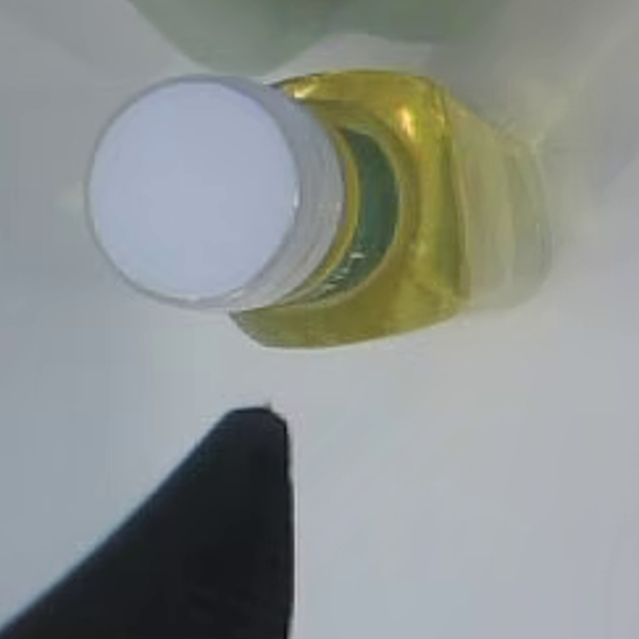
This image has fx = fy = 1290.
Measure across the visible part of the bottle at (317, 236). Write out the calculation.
Real size ≈ 5.9 cm
Edge pixels: (312, 78), (322, 346)
Size in the image = √((322 - 312)² + (346 - 78)²) = 268 px
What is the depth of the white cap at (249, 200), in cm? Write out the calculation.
Real size ≈ 4.3 cm
Edge pixels: (92, 161), (337, 223)
Size in the image = √((337 - 92)² + (223 - 161)²) = 253 px
Depth = focal length · real size / size in the image = 1290 · 4.3 / 253 = 21.9 cm
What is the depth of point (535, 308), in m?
0.413
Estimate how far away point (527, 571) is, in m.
0.407
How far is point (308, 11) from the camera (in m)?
0.401
